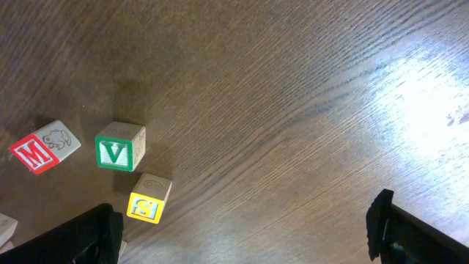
Is the block at x=41, y=150 further left than the gripper is?
A) Yes B) No
A
Looking down the gripper's axis, how far ahead of the tips is the block at x=41, y=150?
A) 252 millimeters B) 59 millimeters C) 155 millimeters D) 96 millimeters
D
